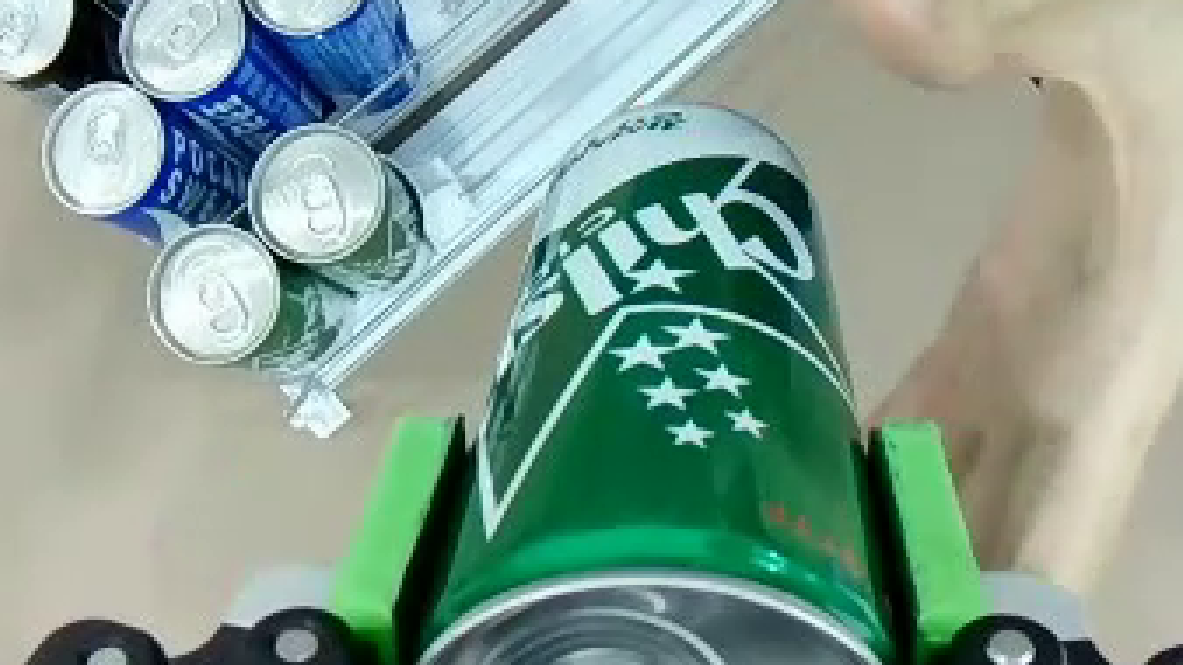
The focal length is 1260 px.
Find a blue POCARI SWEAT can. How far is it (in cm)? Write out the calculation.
Position in the image: (197, 54)
Edges: (174, 102), (259, 30)
Apparent size = √((259 - 174)² + (102 - 30)²) = 111 px
Real size ≈ 4.3 cm
Depth = focal length · real size / apparent size = 1260 · 4.3 / 111 = 48.8 cm
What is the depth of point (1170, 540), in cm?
55.8
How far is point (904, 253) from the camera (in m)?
0.587
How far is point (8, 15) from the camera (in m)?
0.481
